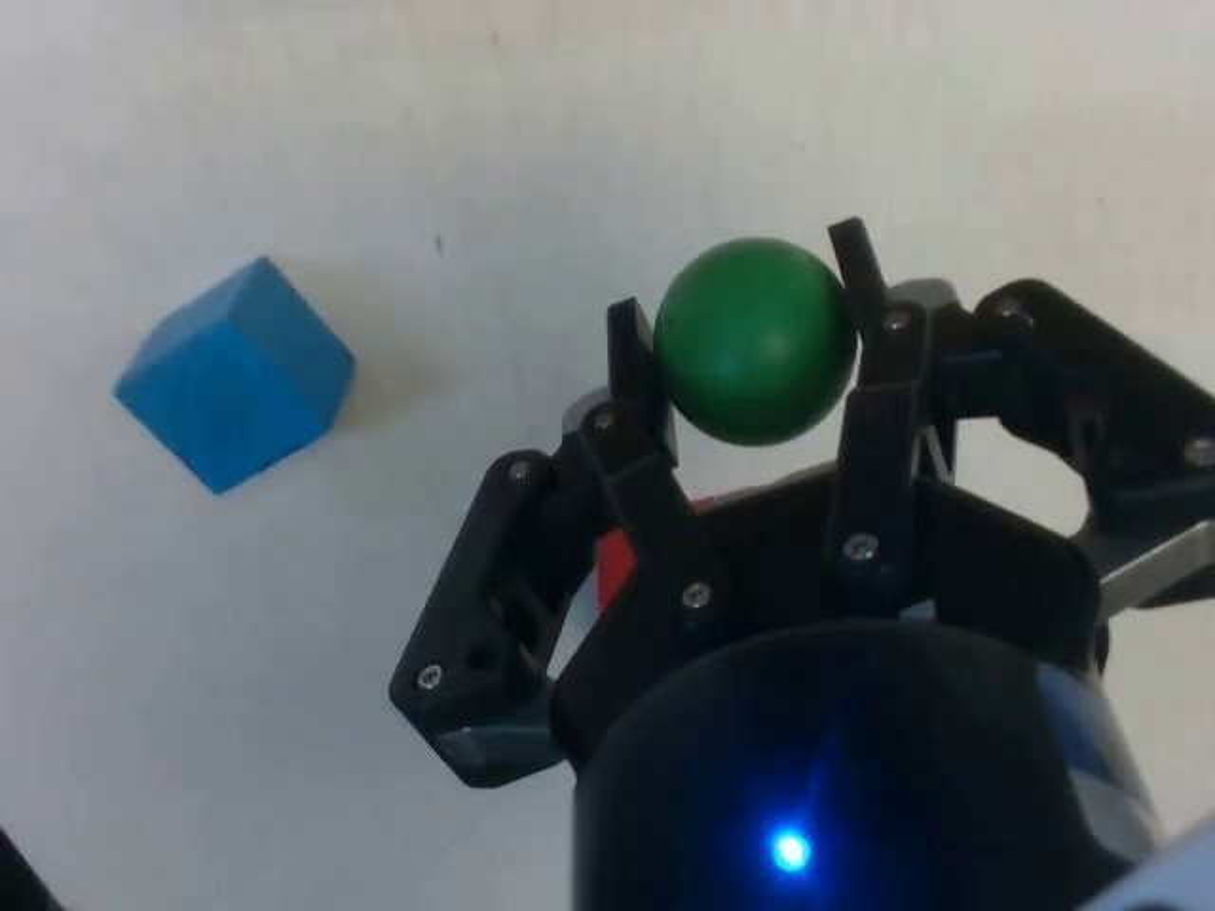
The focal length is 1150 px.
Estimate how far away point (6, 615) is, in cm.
48.6
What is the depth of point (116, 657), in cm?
49.9
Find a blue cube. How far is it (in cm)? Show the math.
Location: (238, 380)
Edges: (166, 445), (315, 313)
Apparent size = sqrt((315 - 166)^2 + (445 - 313)^2) = 199 px
True size: about 6.7 cm
Depth = focal length * true size / apparent size = 1150 * 6.7 / 199 = 38.7 cm
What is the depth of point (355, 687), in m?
0.511
